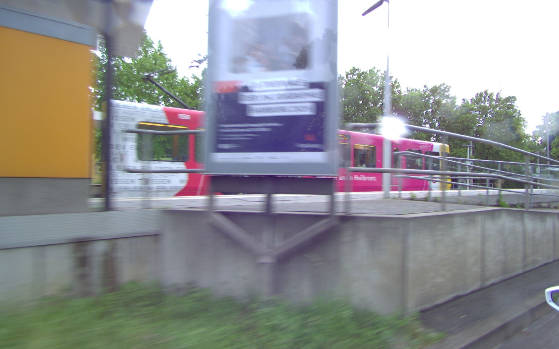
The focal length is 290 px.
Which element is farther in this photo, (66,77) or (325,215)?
(66,77)

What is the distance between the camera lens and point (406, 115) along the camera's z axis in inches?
1503

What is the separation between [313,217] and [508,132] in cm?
4929

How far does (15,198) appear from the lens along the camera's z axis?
271 centimetres

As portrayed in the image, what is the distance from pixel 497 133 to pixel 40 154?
1985 inches

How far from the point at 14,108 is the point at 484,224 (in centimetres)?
528

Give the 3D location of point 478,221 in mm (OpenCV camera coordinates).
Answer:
(2430, 533, 3543)

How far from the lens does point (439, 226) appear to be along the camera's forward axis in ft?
10.1

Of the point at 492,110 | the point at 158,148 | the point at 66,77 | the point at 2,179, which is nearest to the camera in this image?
the point at 2,179

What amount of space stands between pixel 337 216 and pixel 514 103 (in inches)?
2166

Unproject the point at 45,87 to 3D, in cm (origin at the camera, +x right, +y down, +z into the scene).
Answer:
(-232, -84, 282)

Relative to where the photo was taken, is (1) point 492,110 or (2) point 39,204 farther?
(1) point 492,110

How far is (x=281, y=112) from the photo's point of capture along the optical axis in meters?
2.79

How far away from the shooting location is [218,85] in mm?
2905

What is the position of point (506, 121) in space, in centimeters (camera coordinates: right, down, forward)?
(3153, -747, 4017)

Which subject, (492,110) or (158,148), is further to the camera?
(492,110)

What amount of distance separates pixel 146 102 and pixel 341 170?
7688mm

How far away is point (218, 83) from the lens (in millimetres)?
2930

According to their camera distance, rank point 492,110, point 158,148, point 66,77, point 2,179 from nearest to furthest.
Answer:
1. point 2,179
2. point 66,77
3. point 158,148
4. point 492,110

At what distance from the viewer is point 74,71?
116 inches

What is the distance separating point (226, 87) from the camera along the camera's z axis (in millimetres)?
2878

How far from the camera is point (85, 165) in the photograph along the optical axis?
3.01m

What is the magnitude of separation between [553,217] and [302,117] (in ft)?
16.7
